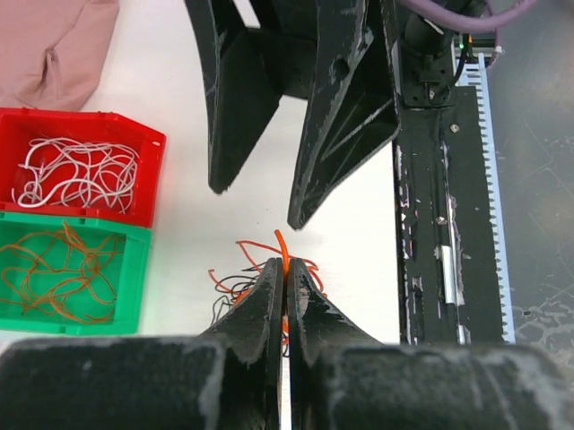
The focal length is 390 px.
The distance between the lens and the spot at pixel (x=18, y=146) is 18.0 inches.
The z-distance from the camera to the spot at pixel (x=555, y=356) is 17.6 inches.
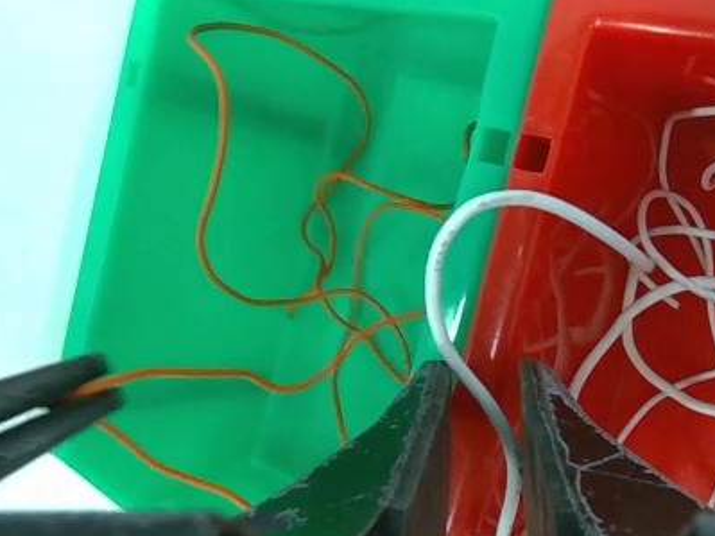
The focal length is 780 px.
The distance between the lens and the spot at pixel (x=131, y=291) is 9.3 inches.
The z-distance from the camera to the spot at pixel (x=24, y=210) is 15.2 inches.
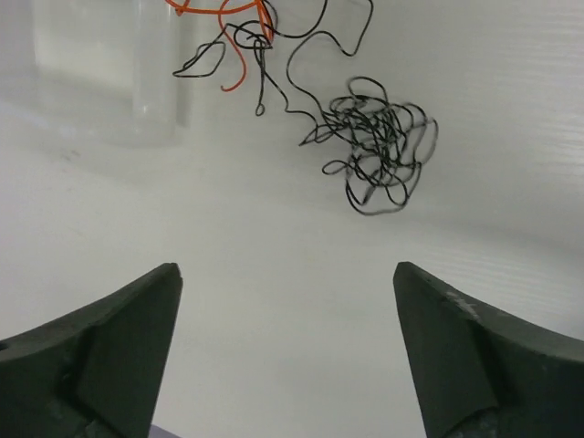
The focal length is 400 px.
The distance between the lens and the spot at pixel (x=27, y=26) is 13.1 inches.
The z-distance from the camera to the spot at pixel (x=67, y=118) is 10.5 inches.
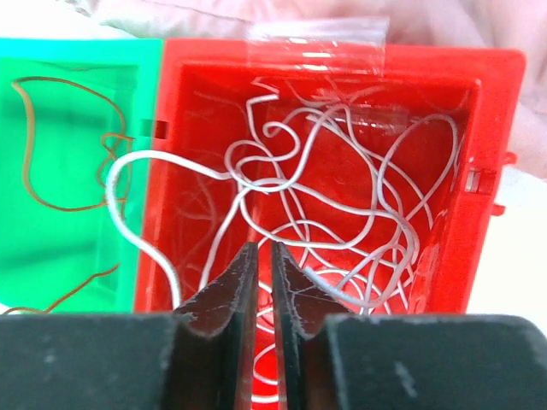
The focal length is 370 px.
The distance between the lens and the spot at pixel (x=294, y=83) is 5.8 inches.
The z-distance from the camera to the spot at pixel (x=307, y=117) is 7.6 inches.
